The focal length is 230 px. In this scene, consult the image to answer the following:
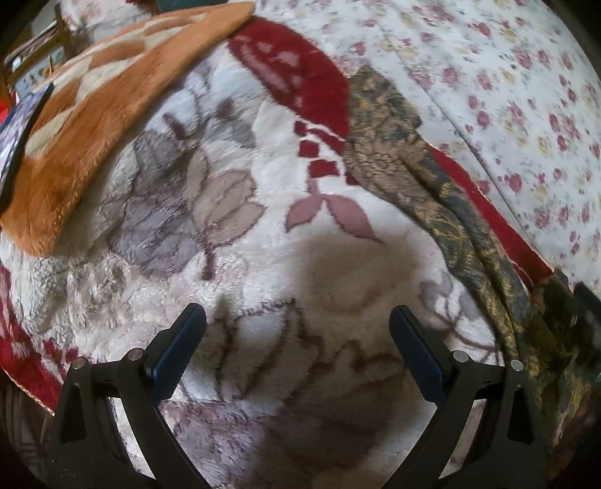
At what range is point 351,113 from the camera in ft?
0.740

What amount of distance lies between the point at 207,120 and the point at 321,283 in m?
0.155

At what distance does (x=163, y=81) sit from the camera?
0.424ft

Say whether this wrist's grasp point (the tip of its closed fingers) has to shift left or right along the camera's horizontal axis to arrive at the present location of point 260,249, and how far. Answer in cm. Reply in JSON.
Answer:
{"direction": "left", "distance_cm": 2.5}

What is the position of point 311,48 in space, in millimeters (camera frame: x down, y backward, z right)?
(-255, -218, 19)

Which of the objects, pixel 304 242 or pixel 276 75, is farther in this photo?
pixel 276 75

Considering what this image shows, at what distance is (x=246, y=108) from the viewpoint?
0.589ft

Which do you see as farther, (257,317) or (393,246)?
(393,246)

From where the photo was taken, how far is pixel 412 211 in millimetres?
161

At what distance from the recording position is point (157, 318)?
0.414 feet

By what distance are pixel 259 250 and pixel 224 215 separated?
43 mm

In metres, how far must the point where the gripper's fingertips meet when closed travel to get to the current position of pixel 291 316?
0.007

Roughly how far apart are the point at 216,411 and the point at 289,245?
11.7cm

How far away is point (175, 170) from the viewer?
0.155m

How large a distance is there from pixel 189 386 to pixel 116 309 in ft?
0.264

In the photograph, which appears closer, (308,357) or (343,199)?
(308,357)

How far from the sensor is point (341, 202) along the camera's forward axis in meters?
0.189

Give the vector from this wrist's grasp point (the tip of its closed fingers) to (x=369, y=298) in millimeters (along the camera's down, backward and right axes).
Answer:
(-3, -6, 45)

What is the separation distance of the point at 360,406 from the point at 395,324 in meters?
0.049

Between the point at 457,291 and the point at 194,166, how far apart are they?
0.229 metres

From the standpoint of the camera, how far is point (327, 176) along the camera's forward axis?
207mm

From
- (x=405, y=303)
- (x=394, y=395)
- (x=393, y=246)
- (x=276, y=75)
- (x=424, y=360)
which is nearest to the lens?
(x=424, y=360)

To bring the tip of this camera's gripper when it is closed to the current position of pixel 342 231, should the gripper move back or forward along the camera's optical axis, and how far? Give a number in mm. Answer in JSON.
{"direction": "forward", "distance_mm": 40}

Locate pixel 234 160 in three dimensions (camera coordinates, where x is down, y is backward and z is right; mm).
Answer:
(-75, -187, -55)

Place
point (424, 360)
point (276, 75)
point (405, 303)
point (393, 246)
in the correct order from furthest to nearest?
point (276, 75) > point (393, 246) > point (405, 303) > point (424, 360)

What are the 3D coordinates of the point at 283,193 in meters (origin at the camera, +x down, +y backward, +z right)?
(-0.044, -0.191, -0.012)

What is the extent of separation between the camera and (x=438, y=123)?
231mm
